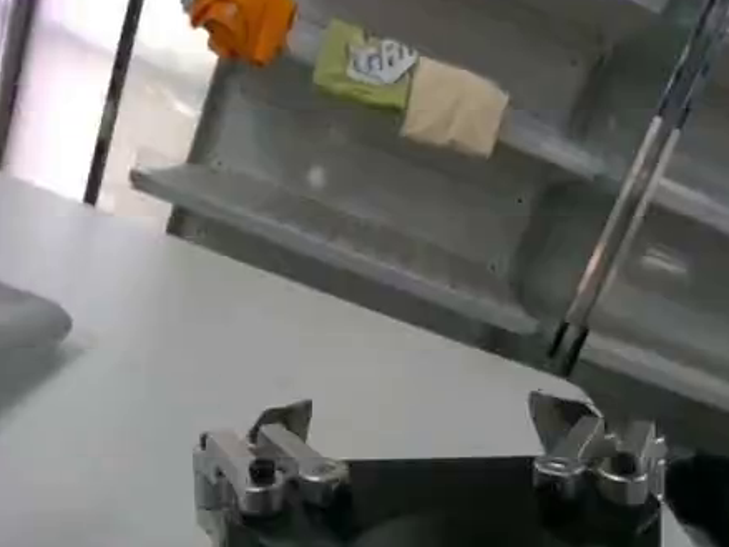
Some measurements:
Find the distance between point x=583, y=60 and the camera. about 1.412 m
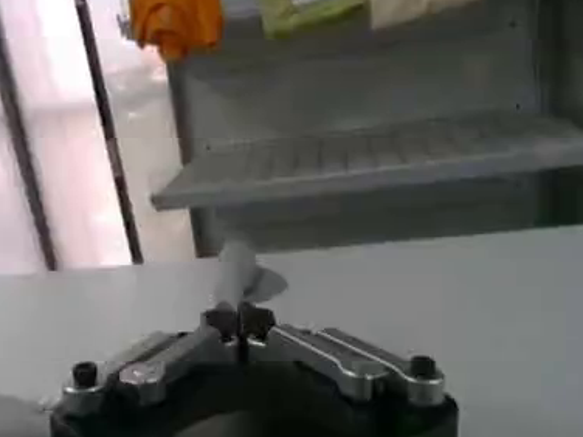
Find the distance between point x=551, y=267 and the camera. about 0.431 m
